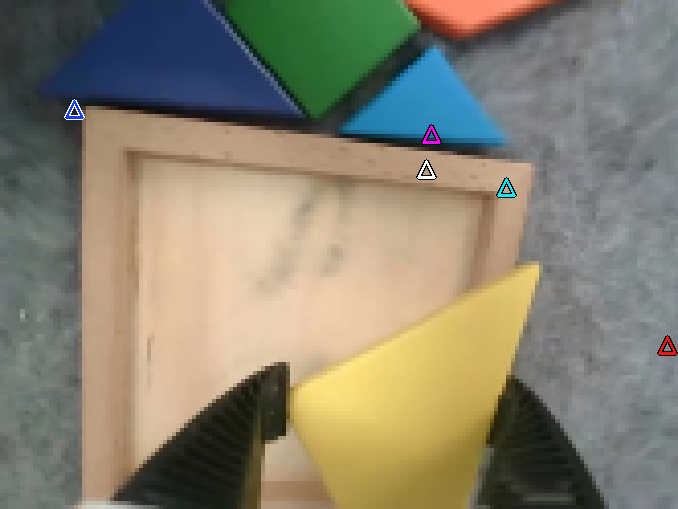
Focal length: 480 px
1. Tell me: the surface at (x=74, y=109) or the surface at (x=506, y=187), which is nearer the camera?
The surface at (x=74, y=109).
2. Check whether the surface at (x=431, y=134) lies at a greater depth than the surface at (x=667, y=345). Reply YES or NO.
NO.
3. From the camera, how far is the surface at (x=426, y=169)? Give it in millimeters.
134 mm.
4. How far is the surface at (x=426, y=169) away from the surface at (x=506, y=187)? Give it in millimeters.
25 mm.
